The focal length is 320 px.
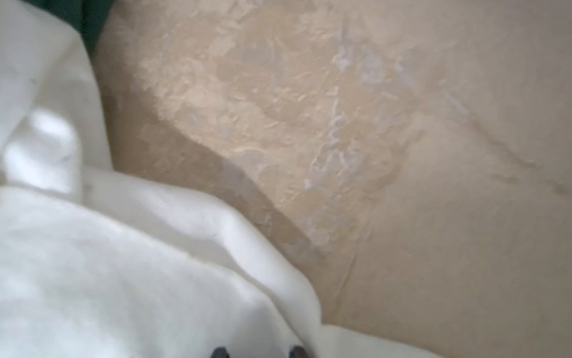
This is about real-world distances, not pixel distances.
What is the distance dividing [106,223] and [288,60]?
79 millimetres

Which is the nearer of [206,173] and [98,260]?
[98,260]

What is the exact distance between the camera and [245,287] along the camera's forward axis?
0.306 ft

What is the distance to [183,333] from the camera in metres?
0.085

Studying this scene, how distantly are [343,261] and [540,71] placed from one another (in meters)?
0.082

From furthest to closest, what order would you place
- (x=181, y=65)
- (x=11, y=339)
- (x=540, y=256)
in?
(x=181, y=65)
(x=540, y=256)
(x=11, y=339)

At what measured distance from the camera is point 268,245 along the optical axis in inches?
3.99

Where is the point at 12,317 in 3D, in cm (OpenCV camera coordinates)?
(-7.1, 3.3, 7.5)

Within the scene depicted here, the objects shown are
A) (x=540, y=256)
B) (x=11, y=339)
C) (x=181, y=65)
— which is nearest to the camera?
(x=11, y=339)

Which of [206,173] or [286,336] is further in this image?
[206,173]

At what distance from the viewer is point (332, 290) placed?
107 millimetres

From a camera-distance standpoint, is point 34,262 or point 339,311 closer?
point 34,262

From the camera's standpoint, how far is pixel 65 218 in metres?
0.084

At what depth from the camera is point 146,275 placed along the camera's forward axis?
8.7cm

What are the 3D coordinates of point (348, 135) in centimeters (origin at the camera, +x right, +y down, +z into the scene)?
(2.1, -1.4, 11.2)

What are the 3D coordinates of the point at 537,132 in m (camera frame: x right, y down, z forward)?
(0.076, -0.013, 0.105)

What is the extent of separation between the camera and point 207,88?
120 mm

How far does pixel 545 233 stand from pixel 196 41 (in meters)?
0.131

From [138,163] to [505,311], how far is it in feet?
0.435

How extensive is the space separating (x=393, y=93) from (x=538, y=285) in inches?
2.73

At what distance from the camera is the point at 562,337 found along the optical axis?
98 millimetres

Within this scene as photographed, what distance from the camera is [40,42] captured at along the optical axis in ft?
0.284

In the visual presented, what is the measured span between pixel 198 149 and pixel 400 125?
0.071m
